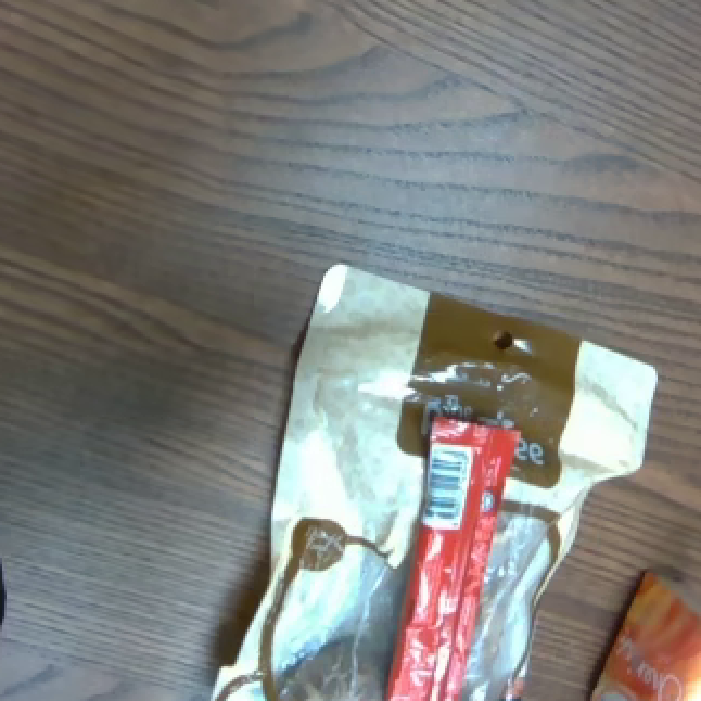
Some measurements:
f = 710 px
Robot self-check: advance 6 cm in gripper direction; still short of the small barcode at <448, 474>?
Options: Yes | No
Yes

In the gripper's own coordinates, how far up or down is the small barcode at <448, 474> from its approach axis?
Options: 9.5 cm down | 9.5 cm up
9.5 cm down

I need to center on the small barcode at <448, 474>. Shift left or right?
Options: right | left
right

